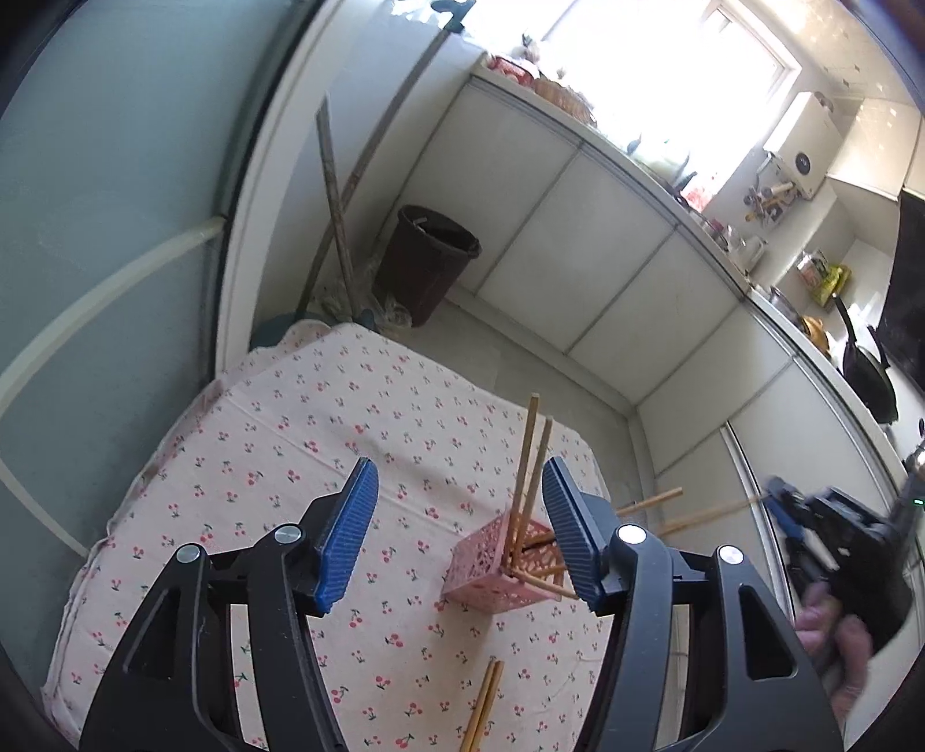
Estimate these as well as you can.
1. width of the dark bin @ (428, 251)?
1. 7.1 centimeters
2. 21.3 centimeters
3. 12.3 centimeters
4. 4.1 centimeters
2
